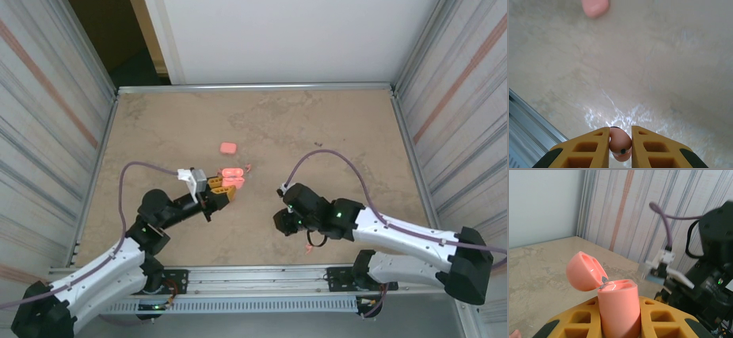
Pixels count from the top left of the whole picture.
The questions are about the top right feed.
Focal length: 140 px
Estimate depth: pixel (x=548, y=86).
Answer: It's about 25.8 centimetres away.
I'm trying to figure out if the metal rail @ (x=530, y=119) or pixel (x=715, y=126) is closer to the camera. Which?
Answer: It looks like pixel (x=715, y=126) is nearer.
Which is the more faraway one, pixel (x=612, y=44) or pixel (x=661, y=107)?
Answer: It would be pixel (x=612, y=44).
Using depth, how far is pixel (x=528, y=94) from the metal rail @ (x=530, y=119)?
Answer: Roughly 4.9 centimetres in a straight line.
